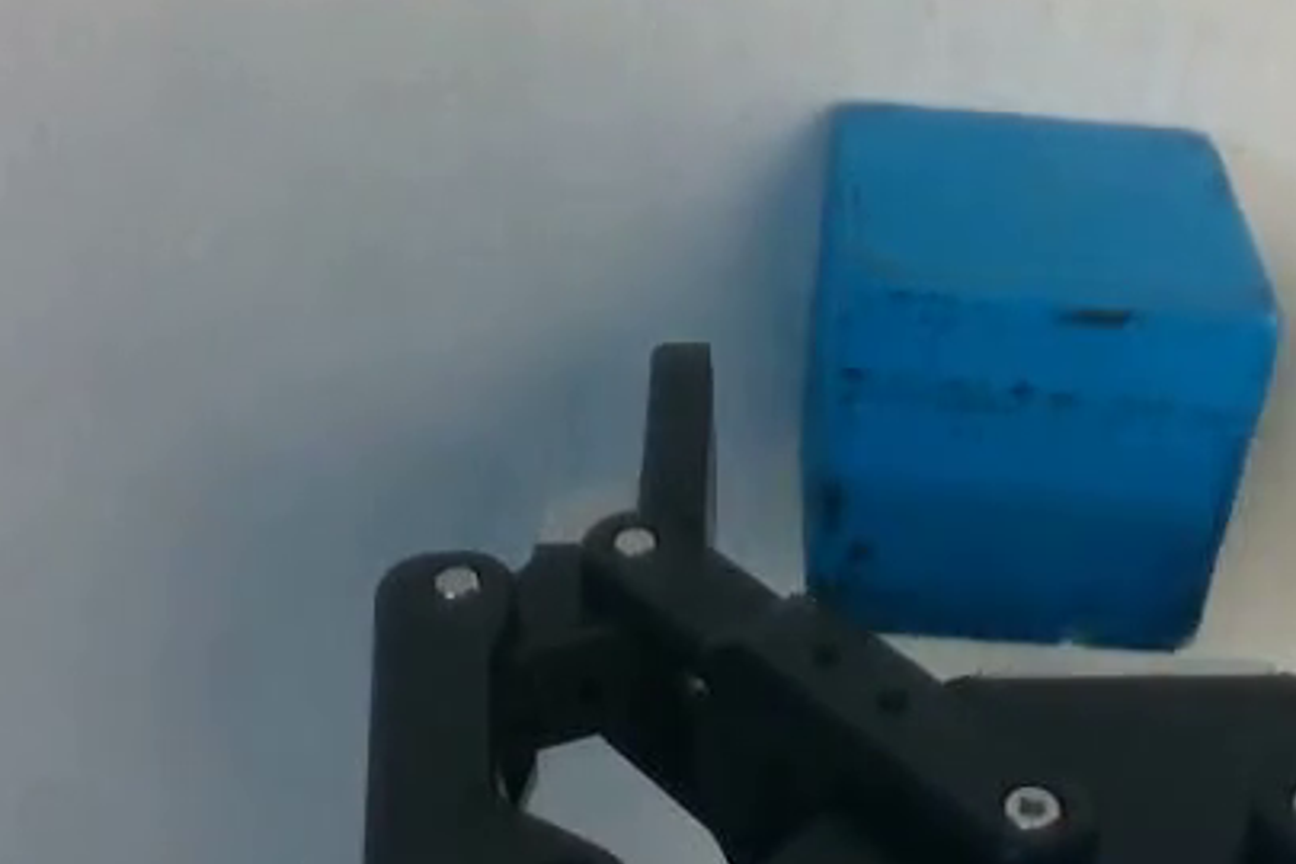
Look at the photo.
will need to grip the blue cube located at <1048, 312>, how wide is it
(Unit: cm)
5.0 cm
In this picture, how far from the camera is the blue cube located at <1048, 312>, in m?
0.211 m
